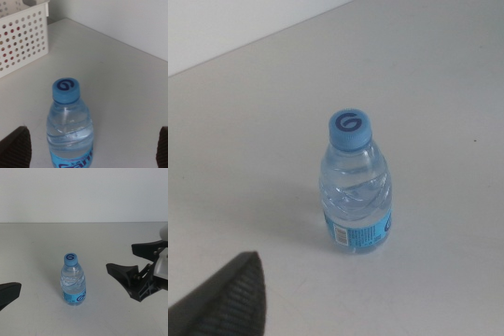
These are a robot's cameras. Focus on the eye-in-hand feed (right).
- which farther the bottle seen at (356, 187) or point (232, 61): point (232, 61)
- far object point (409, 286) vs point (495, 150): point (495, 150)
- distance camera to point (495, 164) (mm): 477
- deeper of point (361, 106) and point (171, 236): point (361, 106)
- camera range to point (444, 138) (mm): 509
